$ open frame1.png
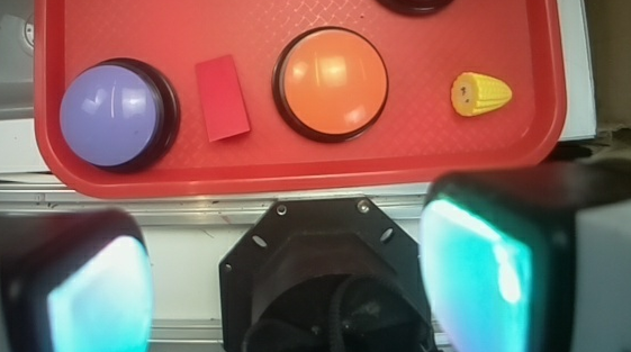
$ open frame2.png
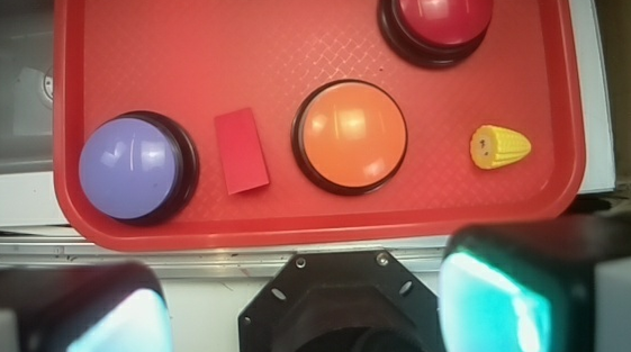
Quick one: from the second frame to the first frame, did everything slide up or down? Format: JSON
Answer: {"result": "up"}
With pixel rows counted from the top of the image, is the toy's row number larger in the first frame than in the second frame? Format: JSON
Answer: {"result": "no"}
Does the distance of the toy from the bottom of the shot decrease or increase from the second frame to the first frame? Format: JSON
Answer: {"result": "increase"}
